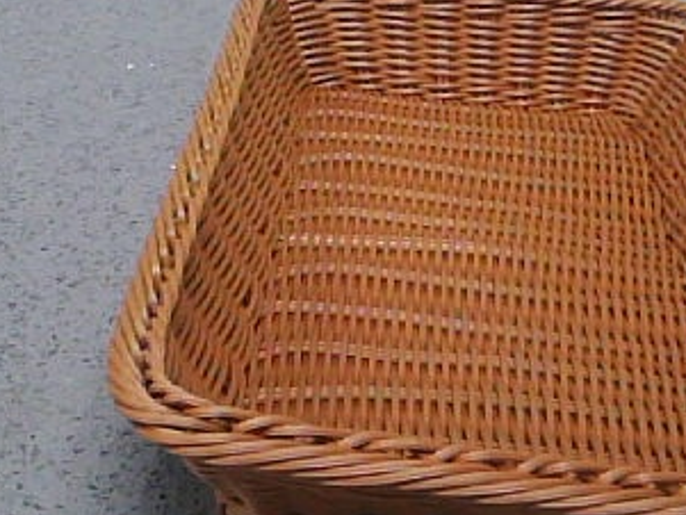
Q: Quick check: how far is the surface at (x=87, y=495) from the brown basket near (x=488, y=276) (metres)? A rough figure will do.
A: 0.18
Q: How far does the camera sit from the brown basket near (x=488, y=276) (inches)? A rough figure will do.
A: 18
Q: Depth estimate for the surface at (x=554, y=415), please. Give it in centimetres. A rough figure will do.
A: 39
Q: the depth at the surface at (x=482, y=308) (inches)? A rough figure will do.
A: 17
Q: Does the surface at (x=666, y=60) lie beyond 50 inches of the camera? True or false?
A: False.
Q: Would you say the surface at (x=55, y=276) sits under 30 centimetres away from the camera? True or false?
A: False.
